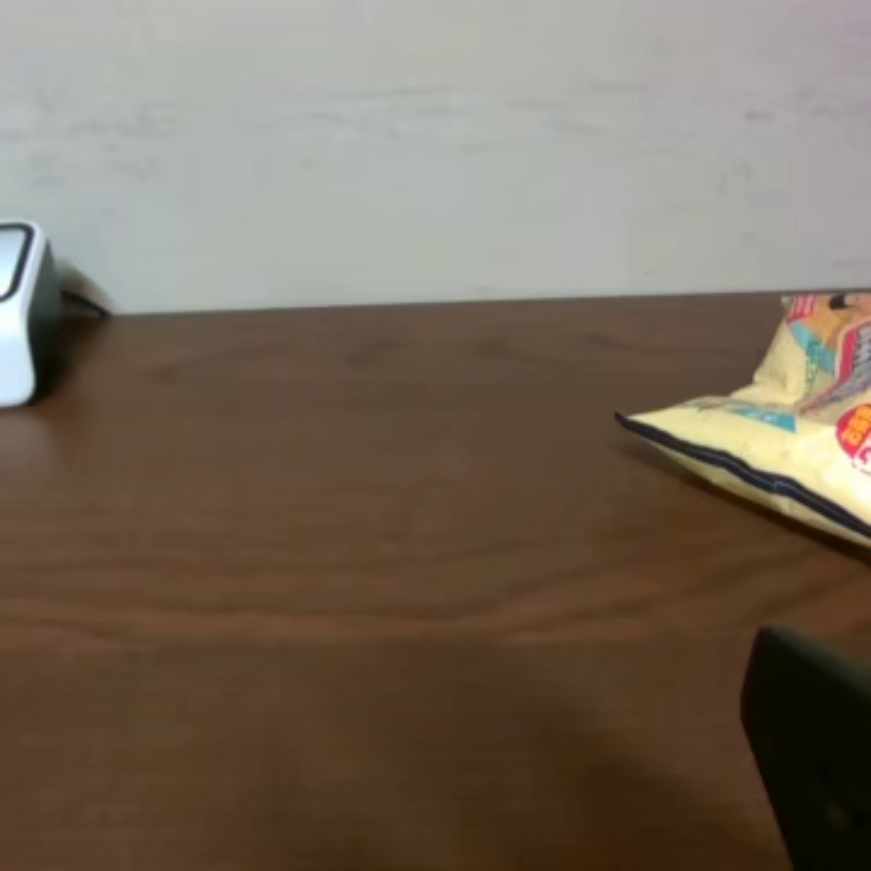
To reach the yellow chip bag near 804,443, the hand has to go right.
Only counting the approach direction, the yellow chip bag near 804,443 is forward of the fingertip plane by 24 cm.
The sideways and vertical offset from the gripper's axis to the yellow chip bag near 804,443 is 21 cm right and 7 cm down.
